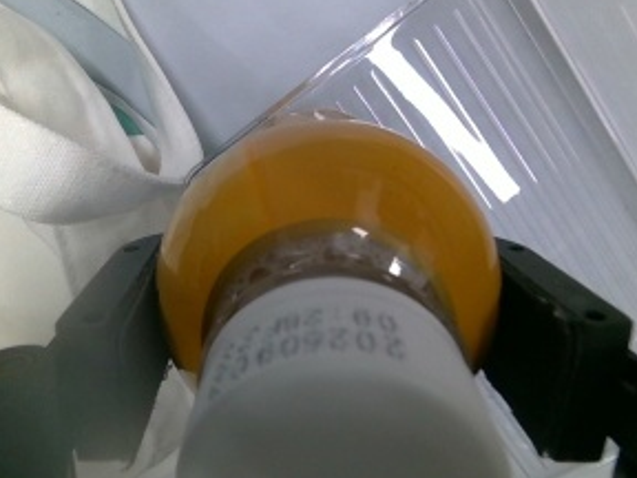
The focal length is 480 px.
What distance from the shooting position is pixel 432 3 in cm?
21.1

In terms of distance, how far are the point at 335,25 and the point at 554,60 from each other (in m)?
0.097

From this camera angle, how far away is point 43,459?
0.049 meters

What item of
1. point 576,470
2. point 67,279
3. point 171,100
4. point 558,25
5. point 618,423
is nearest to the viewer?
point 618,423

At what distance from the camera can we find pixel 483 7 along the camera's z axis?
0.696ft

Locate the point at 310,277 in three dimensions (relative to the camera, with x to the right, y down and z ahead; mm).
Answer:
(-1, 5, 67)

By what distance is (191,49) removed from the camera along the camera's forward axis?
0.708 ft

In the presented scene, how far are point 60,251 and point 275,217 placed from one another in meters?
0.112

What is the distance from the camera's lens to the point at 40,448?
2.00 inches

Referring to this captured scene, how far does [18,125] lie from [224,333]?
9.0cm

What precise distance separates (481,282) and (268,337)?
0.045 meters

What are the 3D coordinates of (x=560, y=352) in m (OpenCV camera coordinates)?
(0.037, 0.017, 0.077)

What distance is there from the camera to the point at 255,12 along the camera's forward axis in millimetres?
212

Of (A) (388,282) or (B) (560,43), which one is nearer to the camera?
(A) (388,282)

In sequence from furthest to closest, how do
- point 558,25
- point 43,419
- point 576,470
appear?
point 576,470
point 558,25
point 43,419

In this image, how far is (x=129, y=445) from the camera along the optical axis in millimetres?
74

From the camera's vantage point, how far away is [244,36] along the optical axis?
21.5 centimetres

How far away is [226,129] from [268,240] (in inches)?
6.43

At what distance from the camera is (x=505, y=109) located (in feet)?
0.737

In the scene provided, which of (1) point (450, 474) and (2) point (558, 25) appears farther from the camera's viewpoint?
(2) point (558, 25)

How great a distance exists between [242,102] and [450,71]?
0.095 metres

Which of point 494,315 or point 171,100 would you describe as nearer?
point 494,315

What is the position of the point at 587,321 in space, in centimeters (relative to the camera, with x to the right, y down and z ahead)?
(3.9, 1.2, 7.4)
